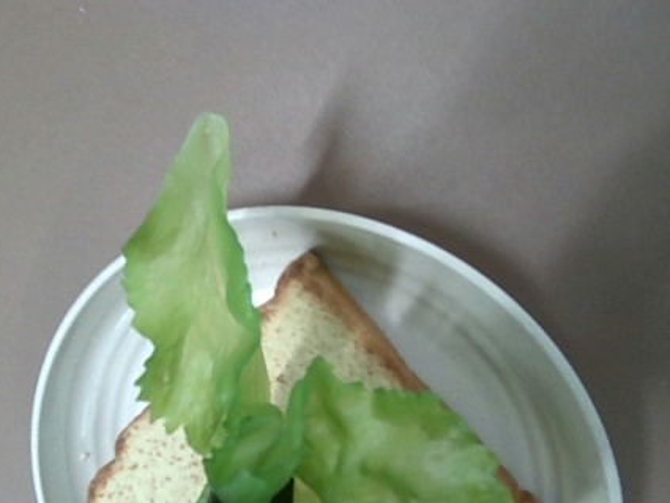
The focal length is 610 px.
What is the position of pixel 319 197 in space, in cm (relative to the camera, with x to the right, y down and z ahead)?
(-0.6, -1.8, 20.8)

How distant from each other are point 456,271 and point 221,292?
0.07m

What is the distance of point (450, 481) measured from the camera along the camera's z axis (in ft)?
0.48

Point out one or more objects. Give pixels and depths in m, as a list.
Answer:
- lettuce [394, 478]: 0.144 m
- bread [158, 486]: 0.205 m

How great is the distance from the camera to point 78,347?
20.4 cm

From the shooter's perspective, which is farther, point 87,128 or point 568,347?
point 87,128

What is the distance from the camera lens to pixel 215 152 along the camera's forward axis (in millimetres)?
144

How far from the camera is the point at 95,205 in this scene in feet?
0.75

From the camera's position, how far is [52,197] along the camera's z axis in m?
0.23

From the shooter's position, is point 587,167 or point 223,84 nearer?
point 587,167

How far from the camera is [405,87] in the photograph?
0.645 feet

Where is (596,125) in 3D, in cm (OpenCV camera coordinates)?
(7.6, -3.6, 18.5)

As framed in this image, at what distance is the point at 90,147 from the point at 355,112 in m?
0.10

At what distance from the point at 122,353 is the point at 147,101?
9.1 cm

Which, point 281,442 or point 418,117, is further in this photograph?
point 418,117

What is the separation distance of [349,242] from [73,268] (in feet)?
0.39

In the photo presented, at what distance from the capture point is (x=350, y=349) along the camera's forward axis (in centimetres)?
18.8

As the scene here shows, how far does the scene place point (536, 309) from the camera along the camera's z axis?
196 mm
